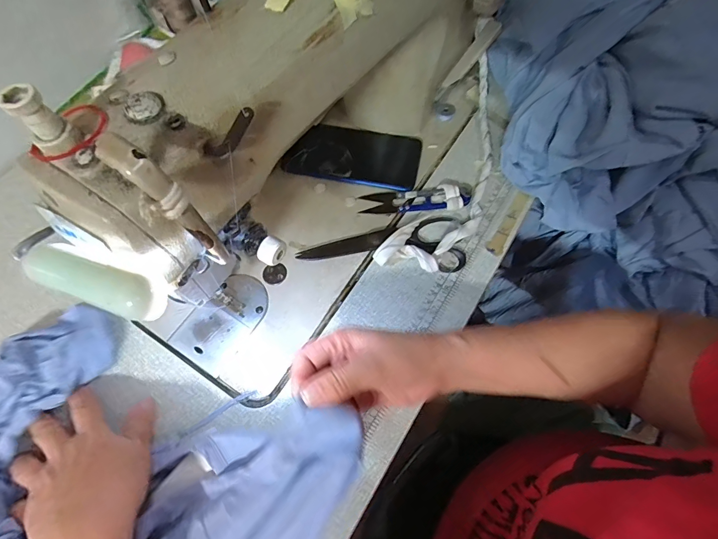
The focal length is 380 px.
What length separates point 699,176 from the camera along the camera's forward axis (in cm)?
40.2

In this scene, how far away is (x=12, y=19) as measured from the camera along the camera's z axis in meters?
0.390

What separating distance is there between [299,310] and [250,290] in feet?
0.181

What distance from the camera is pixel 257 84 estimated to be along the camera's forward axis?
212 millimetres

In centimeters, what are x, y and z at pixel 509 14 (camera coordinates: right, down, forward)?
(17.9, -30.4, 45.8)

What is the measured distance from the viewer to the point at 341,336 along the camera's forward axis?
0.289 m

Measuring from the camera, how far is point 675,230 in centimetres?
39.8

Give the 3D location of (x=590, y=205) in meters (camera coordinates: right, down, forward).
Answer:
(0.249, -0.069, 0.412)

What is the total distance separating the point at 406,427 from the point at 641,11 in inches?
18.37

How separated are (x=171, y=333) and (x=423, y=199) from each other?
29.3 centimetres

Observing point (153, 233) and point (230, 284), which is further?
point (230, 284)

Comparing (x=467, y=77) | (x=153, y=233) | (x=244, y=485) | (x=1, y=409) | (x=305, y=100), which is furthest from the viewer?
(x=467, y=77)

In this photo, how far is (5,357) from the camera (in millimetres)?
332

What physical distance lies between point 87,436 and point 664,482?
388mm

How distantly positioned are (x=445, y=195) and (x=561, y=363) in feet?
0.663

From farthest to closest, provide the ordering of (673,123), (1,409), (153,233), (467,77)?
(467,77) → (673,123) → (1,409) → (153,233)

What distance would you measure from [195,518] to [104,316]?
0.204 meters

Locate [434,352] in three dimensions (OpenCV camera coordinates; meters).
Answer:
(0.056, 0.061, 0.284)

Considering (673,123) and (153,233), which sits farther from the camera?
(673,123)

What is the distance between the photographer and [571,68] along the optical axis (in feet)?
1.300

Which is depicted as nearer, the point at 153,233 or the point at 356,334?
the point at 153,233

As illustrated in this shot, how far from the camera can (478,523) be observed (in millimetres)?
323

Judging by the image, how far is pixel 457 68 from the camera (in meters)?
0.421
